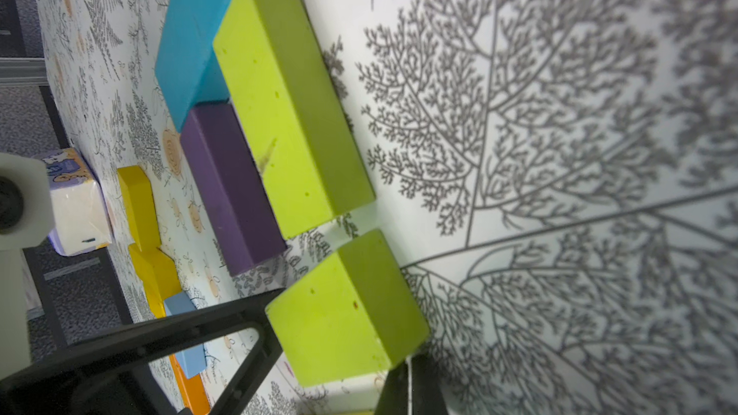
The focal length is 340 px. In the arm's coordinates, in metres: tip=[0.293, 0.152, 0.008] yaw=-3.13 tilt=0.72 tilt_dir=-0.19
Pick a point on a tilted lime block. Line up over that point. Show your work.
Tilted lime block: pixel (346, 312)
Going straight down, the gripper lands at: (416, 366)
Gap right in the picture: about -0.011 m
Gap up in the picture: about 0.022 m
Picture right, in the arm's axes = (cos(yaw), sin(yaw)) = (cos(-3.13), sin(-3.13)) = (-1.000, -0.012)
Picture up, in the arm's axes = (-sin(yaw), cos(yaw)) = (0.012, -1.000)
Move = gap right * picture right + gap up * picture up = -0.011 * (-1.000, -0.012) + 0.022 * (0.012, -1.000) = (0.011, -0.022) m
Target = tip + move = (0.293, 0.152) + (0.011, -0.022) = (0.304, 0.130) m
Length of the move = sqrt(0.011^2 + (-0.022)^2) = 0.025 m
Already lined up (within 0.02 m)? 0.025 >= 0.02, so no
